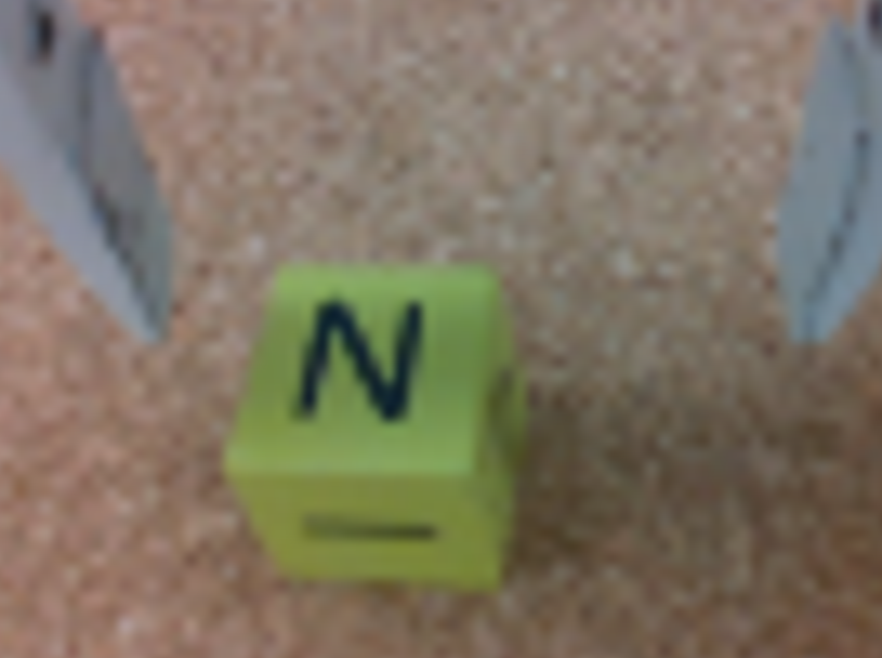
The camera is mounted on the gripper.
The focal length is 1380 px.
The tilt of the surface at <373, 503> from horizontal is 88 degrees.
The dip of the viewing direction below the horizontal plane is 53 degrees.
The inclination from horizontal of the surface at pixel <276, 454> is 5 degrees.
